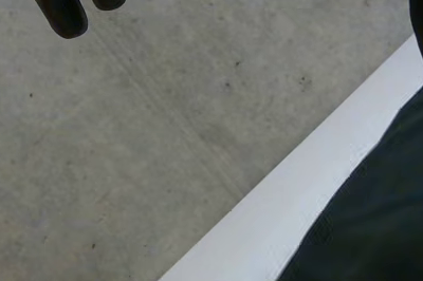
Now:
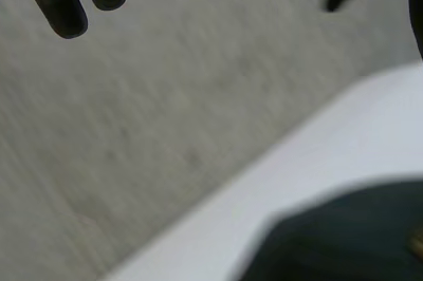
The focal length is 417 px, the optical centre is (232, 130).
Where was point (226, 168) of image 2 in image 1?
[338, 88]
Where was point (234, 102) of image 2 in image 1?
[336, 22]
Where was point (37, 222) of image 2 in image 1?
[174, 152]
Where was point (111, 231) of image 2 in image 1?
[239, 157]
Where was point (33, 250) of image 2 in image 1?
[174, 178]
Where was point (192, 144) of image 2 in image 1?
[302, 67]
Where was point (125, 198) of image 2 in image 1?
[247, 124]
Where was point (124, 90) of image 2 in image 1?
[230, 22]
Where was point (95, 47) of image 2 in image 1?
out of view
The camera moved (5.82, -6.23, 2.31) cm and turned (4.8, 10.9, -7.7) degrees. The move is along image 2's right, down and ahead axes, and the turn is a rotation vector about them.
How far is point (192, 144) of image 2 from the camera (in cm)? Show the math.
Same point in image 1: (302, 67)
Lens distortion: small
Without the rotation = (302, 67) rotated by (-4.8, -10.9, 7.7) degrees = (227, 107)
Parallax in y = 107 - 144 = -37 px
Pixels from centre = 107 - 130 = -23 px
Depth = (focal length * move down - pixels from centre * move ahead) / parallax = (417 * (-6.23) - (-23) * 2.31) / (-37) = (-2597.91 - (-53.13)) / (-37) = -2544.78 / (-37) = 68.8 cm
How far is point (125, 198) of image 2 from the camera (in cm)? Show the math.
Same point in image 1: (247, 124)
Lens distortion: small
Without the rotation = (247, 124) rotated by (-4.8, -10.9, 7.7) degrees = (166, 156)
Parallax in y = 156 - 198 = -42 px
Pixels from centre = 156 - 130 = 26 px
Depth = (focal length * move down - pixels from centre * move ahead) / parallax = (417 * (-6.23) - 26 * 2.31) / (-42) = (-2597.91 - 60.06) / (-42) = -2657.97 / (-42) = 63.3 cm
